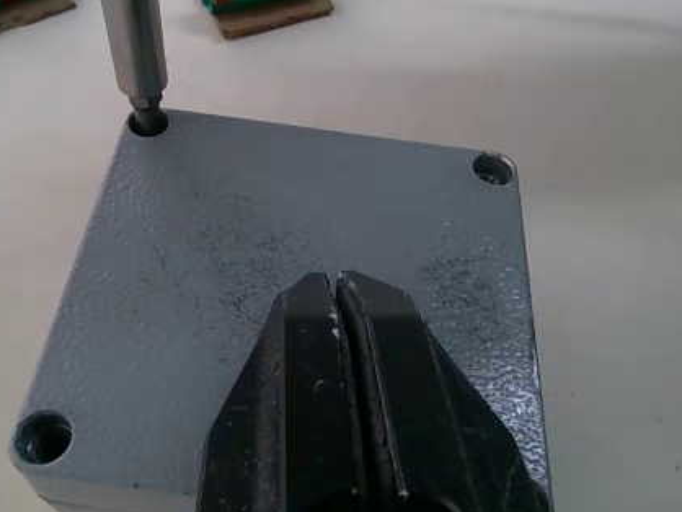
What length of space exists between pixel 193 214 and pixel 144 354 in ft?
0.085

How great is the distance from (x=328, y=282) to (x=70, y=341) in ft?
0.127

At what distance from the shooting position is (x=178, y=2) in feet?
0.679

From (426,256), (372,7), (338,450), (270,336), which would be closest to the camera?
(338,450)

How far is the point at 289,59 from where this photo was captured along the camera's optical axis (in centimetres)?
19.8

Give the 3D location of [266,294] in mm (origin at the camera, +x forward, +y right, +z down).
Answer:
(99, -12, 6)

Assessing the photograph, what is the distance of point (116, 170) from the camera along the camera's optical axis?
0.108 m

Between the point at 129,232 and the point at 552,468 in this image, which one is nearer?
the point at 129,232

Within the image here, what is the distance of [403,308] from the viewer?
0.083m

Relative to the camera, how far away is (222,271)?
0.329ft

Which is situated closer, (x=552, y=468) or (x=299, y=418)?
(x=299, y=418)

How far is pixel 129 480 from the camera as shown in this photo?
3.12 inches

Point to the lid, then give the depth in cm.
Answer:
[273, 204], 10.9 cm

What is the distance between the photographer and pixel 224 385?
90 mm

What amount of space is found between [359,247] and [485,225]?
2.3 centimetres

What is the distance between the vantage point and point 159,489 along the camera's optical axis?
0.259 ft

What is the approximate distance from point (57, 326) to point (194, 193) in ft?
0.104

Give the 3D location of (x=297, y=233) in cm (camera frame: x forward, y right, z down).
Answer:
(10.7, -0.7, -0.4)
